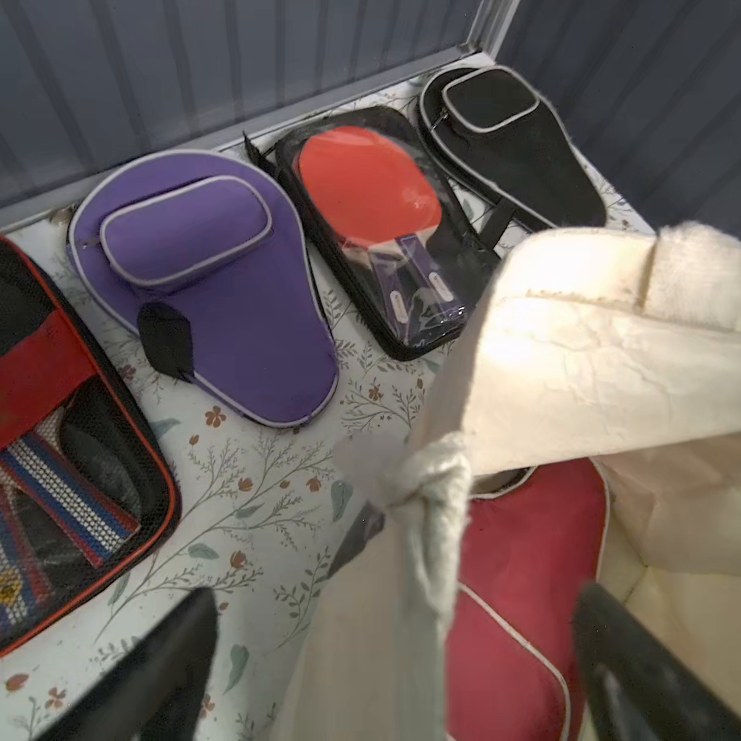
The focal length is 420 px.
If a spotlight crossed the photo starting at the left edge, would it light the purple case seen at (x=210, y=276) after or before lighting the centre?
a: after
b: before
b
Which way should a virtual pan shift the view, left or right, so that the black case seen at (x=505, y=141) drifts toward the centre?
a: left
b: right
b
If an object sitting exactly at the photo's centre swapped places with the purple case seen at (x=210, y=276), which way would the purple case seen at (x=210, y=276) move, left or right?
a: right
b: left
a
